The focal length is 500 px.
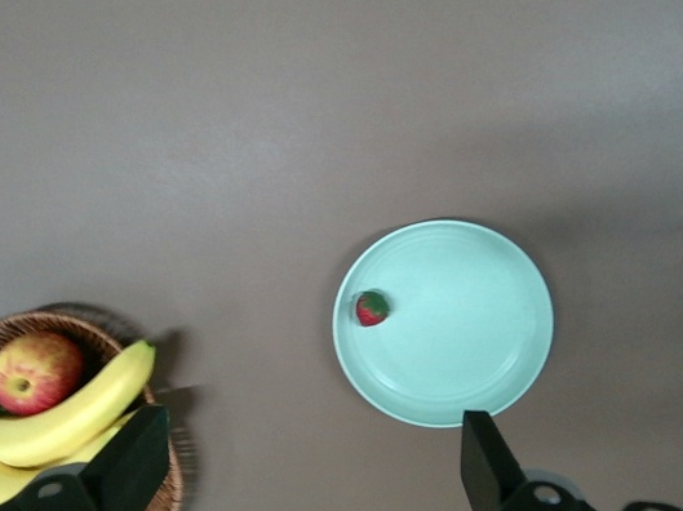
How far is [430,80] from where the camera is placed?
17.18 inches

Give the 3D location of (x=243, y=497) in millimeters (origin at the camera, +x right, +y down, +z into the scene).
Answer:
(-104, 258, 534)

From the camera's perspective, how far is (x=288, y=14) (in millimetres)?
433

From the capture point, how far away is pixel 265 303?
19.26 inches

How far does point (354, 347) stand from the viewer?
18.72 inches

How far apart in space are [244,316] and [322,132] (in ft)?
0.633

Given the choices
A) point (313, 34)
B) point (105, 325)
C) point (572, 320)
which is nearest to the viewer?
point (313, 34)

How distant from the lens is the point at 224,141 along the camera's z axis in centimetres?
45.9

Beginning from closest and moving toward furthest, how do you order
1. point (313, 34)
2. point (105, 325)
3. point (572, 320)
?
point (313, 34) → point (572, 320) → point (105, 325)

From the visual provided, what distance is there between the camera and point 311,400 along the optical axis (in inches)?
19.90

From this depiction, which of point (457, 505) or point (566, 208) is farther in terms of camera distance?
point (457, 505)

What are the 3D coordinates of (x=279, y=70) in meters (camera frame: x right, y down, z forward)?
(-0.055, -0.165, 0.444)

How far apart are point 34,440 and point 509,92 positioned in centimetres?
51.5

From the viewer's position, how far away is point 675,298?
0.458m

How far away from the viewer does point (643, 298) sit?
1.511 ft

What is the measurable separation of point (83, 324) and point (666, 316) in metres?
0.547

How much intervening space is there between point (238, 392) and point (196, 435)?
68mm

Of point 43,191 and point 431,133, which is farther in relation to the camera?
point 43,191

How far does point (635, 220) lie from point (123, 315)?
19.55 inches

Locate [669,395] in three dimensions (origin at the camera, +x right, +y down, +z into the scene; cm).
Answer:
(31.6, 13.5, 47.6)

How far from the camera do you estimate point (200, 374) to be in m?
0.509

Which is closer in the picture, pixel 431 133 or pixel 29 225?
pixel 431 133

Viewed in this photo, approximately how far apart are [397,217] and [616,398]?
0.910 feet
